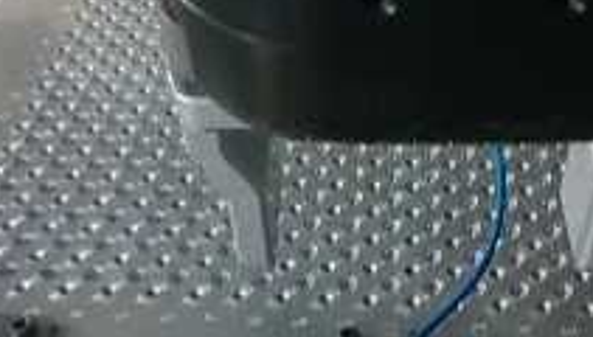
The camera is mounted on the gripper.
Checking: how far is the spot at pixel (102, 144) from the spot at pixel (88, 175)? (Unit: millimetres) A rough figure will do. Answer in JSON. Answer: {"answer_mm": 30}
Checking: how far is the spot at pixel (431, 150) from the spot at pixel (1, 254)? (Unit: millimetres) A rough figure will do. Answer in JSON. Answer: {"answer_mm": 227}
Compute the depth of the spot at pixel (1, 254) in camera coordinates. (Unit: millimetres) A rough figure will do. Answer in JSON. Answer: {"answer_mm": 423}
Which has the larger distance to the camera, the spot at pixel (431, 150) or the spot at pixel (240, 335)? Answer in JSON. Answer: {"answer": "spot at pixel (431, 150)"}
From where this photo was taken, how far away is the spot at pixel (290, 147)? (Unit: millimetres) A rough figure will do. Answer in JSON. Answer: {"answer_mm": 476}
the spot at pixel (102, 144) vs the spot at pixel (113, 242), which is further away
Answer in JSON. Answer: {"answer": "spot at pixel (102, 144)"}
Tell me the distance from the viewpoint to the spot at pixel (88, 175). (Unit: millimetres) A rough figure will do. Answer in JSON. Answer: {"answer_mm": 463}
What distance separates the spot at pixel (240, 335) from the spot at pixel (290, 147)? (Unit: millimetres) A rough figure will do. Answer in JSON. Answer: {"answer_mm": 133}
